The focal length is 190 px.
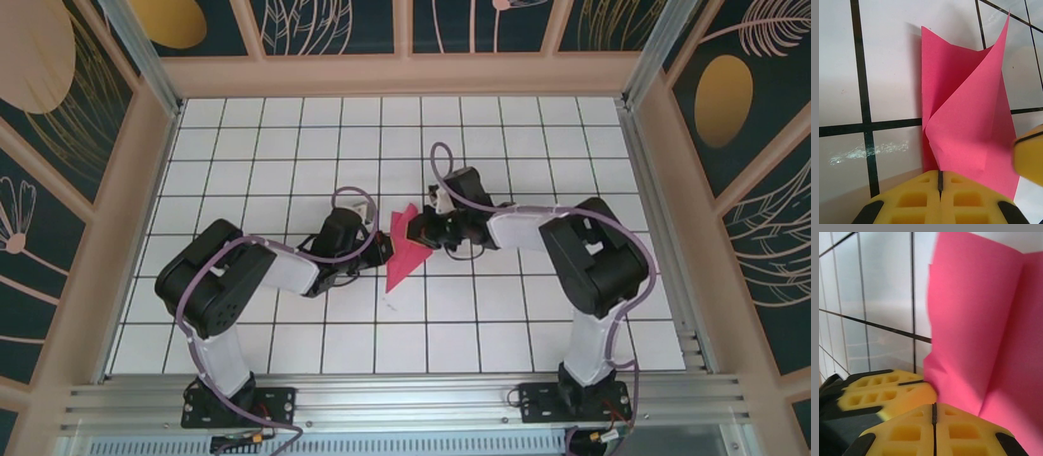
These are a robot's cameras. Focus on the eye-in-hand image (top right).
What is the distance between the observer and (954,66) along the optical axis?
11.6 centimetres

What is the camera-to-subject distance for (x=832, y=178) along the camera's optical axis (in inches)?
2.84

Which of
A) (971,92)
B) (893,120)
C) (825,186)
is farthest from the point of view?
(971,92)

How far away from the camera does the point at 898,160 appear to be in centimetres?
8.9

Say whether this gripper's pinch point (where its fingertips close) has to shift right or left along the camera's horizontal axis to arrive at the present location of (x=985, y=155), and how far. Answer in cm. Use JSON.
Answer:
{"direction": "right", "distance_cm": 3.1}

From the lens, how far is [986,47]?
5.92 inches

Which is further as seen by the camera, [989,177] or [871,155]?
[989,177]

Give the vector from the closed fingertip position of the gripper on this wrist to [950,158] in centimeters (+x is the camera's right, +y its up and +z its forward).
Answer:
(0.6, 0.8, 1.0)

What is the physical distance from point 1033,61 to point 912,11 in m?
0.158

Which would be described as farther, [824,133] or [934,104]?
[934,104]

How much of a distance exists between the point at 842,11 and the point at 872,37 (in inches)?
0.64

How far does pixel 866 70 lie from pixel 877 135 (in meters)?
0.031

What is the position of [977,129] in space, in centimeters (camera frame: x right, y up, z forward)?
(2.9, -1.1, 11.6)

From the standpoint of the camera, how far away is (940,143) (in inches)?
3.96

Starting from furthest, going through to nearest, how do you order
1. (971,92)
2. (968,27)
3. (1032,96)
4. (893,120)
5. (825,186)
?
(1032,96)
(968,27)
(971,92)
(893,120)
(825,186)

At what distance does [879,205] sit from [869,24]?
82mm

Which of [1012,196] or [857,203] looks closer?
[857,203]

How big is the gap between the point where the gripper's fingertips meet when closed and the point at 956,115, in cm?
3.7

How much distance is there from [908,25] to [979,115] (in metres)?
0.069

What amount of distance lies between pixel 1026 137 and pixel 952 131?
0.039 meters

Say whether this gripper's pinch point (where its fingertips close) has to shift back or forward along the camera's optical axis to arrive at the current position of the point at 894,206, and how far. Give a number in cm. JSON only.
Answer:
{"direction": "back", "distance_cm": 3.1}

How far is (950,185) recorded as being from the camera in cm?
7.5

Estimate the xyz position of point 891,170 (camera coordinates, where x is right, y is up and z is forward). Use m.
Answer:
(-0.018, -0.027, 0.087)

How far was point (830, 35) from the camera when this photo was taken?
0.264 ft

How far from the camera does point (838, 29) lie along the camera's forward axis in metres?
0.083

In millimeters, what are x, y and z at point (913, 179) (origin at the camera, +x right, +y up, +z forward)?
(-8, -30, 81)

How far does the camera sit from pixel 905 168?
0.091m
